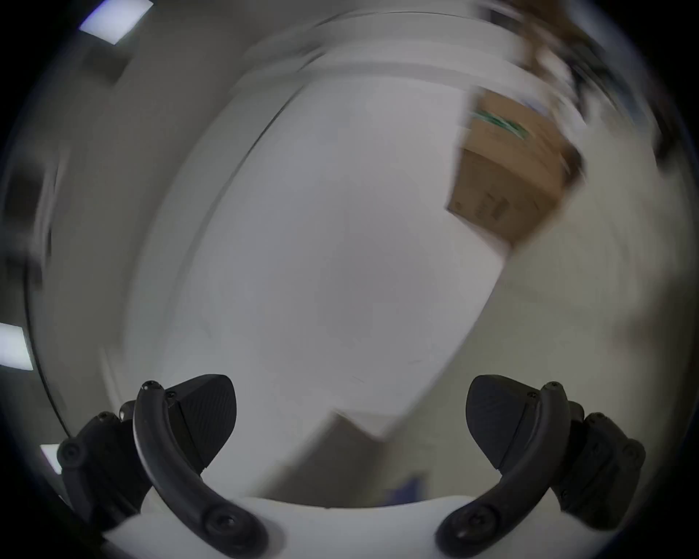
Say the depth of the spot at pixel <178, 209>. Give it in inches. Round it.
Roughly 62 inches.
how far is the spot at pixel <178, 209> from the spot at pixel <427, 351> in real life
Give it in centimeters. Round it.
Approximately 256 centimeters.
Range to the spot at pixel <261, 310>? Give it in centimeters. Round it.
The spot at pixel <261, 310> sits about 151 centimeters away.
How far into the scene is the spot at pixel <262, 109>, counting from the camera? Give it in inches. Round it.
Somewhere near 66 inches.
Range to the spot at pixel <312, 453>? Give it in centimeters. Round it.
That's 76 centimeters.
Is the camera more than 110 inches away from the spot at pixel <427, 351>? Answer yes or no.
no
